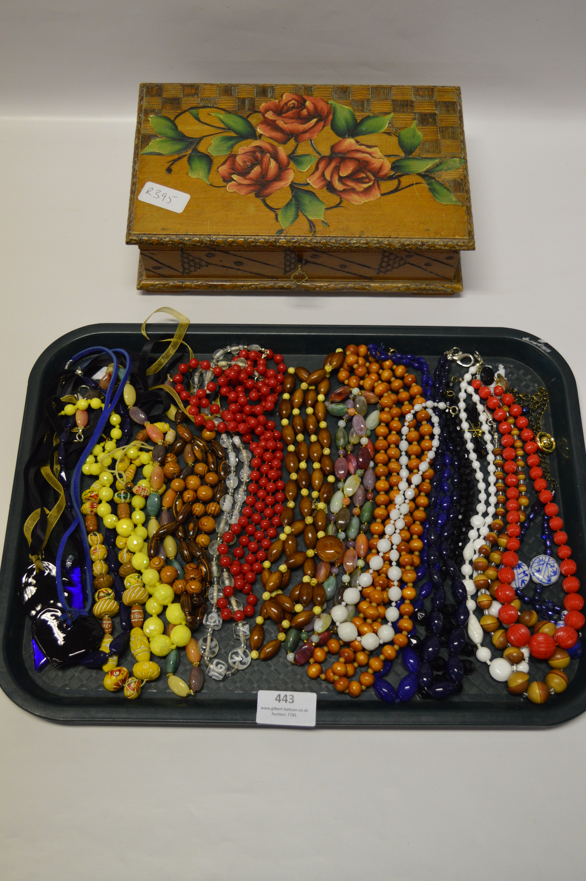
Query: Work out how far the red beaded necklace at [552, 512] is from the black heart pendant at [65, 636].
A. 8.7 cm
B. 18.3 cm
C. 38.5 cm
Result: C.
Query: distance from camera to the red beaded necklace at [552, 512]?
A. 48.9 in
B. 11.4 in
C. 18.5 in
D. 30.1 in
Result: D.
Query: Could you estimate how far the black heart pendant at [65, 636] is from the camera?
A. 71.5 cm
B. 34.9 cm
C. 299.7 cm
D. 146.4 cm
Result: A.
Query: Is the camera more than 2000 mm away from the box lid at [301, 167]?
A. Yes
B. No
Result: B.
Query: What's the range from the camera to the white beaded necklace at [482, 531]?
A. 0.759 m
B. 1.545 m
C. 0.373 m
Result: A.
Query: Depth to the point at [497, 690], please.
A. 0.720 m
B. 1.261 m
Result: A.
